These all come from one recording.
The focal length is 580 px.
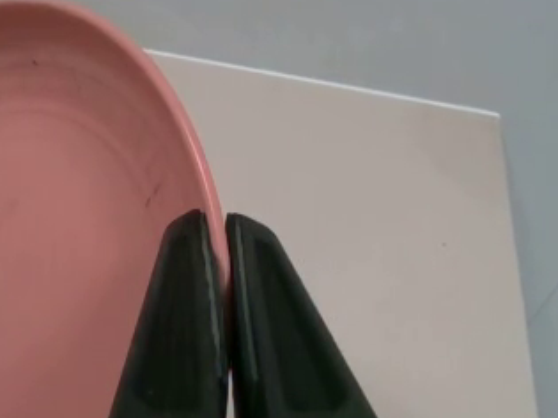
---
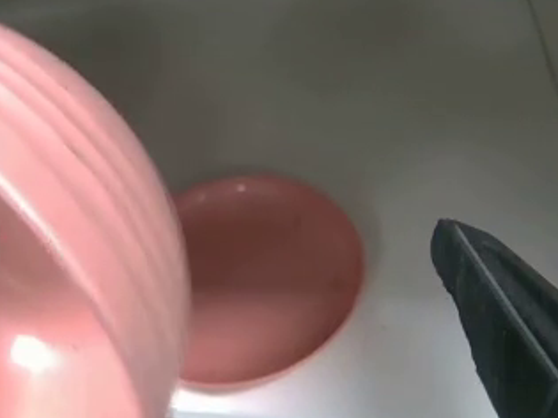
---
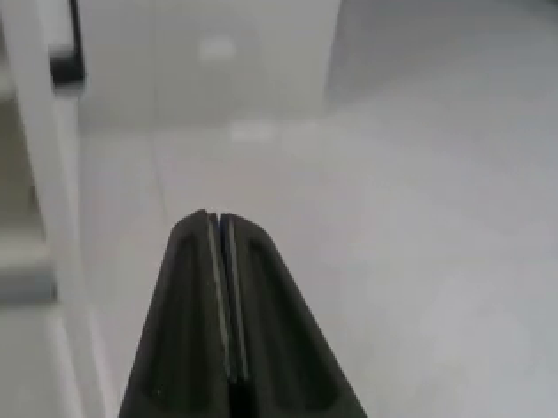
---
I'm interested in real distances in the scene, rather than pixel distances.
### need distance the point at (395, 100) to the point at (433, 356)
Best guess: 76.6 cm.

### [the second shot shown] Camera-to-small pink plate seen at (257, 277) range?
Somewhere near 39.2 cm.

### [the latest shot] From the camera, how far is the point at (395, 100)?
Somewhere near 150.0 cm.

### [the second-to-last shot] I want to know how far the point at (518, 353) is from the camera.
Approximately 9.8 cm.

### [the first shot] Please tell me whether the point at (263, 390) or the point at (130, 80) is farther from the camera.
The point at (130, 80) is the more distant one.

